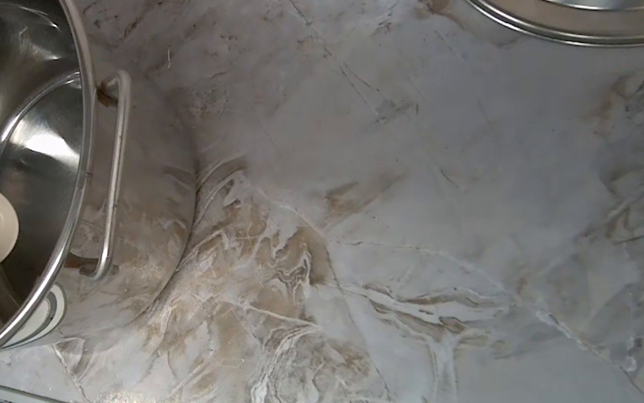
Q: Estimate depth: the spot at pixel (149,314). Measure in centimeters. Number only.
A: 36.0
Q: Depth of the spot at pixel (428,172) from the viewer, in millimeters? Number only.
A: 356
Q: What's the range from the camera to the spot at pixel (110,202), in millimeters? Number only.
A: 191
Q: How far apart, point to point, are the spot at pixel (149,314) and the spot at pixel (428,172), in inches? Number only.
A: 9.6
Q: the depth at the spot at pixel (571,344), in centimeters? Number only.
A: 32.8
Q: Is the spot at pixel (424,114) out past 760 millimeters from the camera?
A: No
